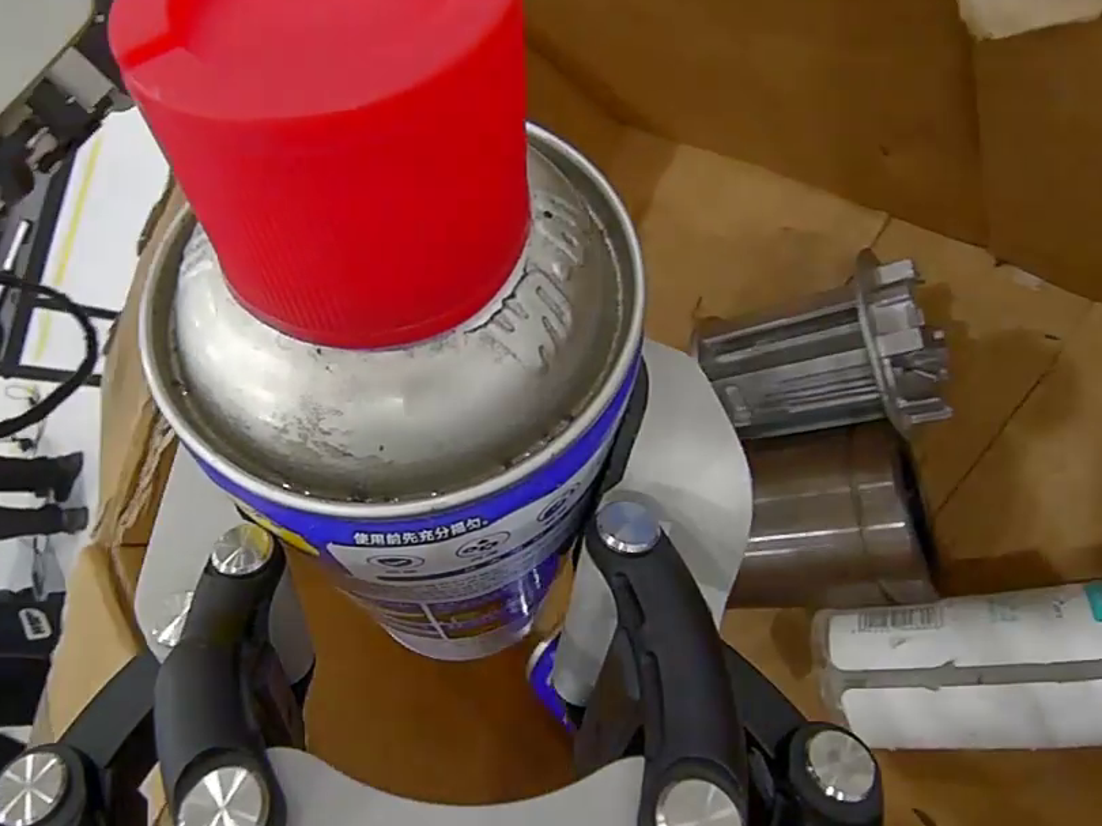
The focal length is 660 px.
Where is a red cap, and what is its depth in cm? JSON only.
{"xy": [320, 52], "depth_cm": 4.9}
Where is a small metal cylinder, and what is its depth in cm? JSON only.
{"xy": [840, 521], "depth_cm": 17.4}
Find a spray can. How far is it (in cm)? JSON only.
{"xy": [392, 306], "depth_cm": 6.6}
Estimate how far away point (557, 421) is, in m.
0.075
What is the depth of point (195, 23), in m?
0.053
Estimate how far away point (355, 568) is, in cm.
8.8
